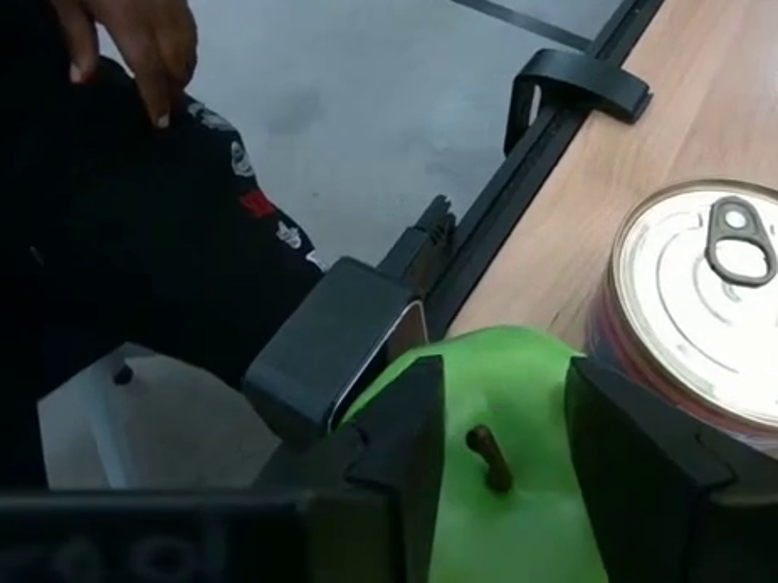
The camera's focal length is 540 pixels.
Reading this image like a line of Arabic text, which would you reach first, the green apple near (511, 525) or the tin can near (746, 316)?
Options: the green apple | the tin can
the tin can
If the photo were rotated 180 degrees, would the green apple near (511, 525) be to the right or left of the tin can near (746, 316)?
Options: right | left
right
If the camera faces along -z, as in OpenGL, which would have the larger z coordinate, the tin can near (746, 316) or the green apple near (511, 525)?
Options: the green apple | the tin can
the green apple
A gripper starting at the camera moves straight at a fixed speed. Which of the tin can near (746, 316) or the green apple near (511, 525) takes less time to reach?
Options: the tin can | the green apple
the green apple
